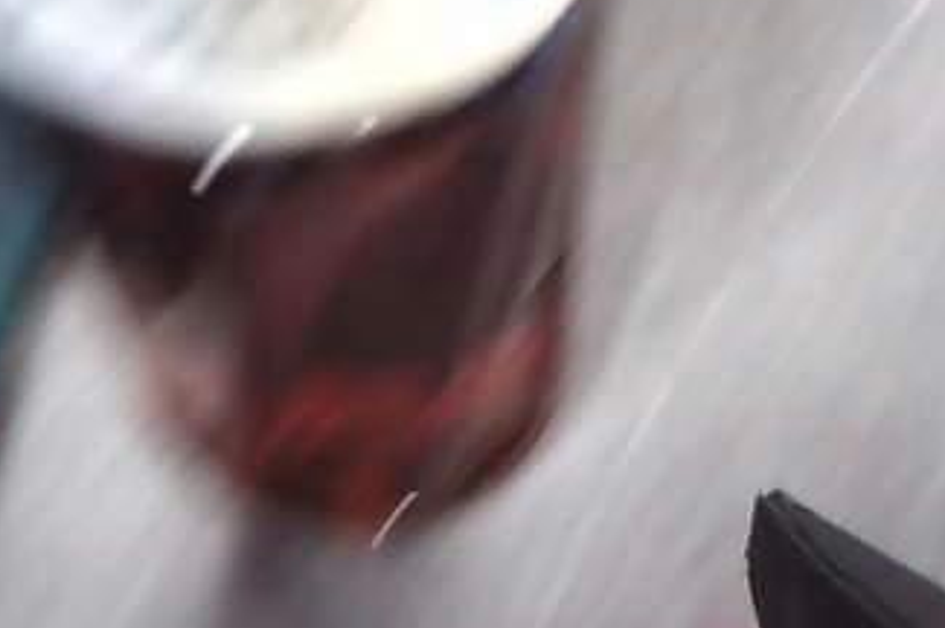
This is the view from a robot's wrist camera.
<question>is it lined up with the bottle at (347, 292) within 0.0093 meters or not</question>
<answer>No.</answer>
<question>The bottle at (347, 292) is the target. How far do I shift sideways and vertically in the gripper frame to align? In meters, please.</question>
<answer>Go 0.001 meters to the right and 0.021 meters up.</answer>
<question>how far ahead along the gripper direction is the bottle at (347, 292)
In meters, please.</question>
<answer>Estimated 0.011 meters.</answer>
